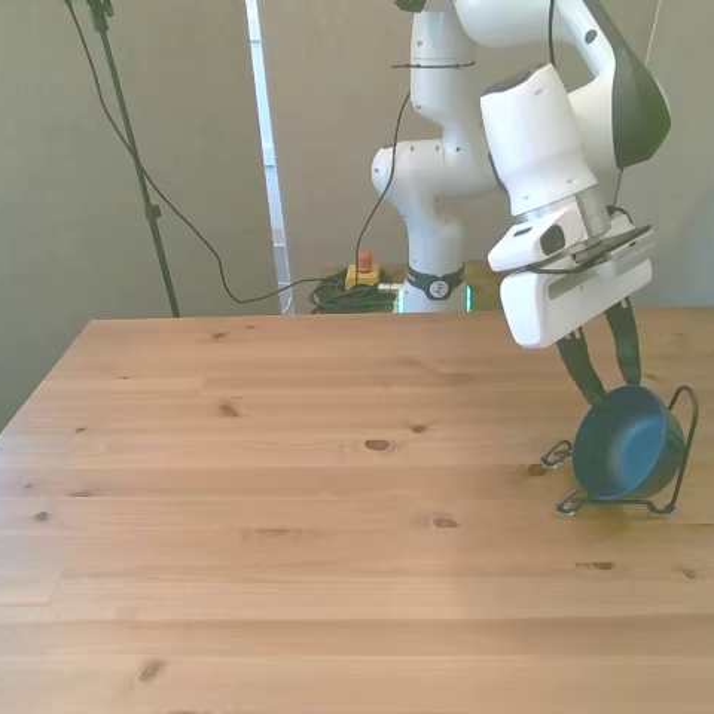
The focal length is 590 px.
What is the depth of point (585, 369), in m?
0.594
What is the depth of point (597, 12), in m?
0.636
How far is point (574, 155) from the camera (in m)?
0.556
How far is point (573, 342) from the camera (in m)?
0.587
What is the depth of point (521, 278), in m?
0.557
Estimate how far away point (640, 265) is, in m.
0.634
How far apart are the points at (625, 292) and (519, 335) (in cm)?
14.2
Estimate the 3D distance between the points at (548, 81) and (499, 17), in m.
0.209
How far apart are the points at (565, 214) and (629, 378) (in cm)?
21.5
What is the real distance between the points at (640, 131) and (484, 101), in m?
0.161
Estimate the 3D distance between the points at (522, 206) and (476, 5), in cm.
29.8
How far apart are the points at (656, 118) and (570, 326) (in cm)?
22.6
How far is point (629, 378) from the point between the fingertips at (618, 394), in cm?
3.3
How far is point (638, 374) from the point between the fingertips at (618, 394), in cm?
3.5
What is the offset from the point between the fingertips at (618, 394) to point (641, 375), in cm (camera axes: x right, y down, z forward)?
2.8, -2.1, 0.4
